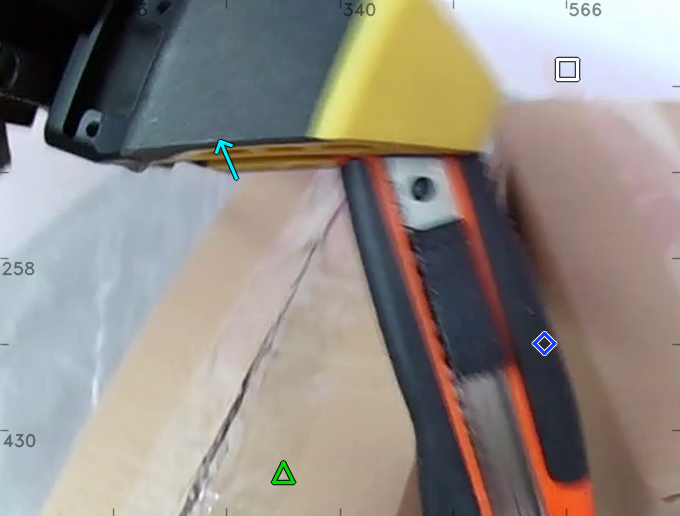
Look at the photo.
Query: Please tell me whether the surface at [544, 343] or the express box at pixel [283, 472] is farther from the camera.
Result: the express box at pixel [283, 472]
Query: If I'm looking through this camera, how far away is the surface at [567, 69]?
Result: 582 mm
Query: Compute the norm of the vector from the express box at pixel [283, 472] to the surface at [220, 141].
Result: 134 mm
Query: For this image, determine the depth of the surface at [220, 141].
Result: 101 mm
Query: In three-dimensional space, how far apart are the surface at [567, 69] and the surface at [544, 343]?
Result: 536 mm
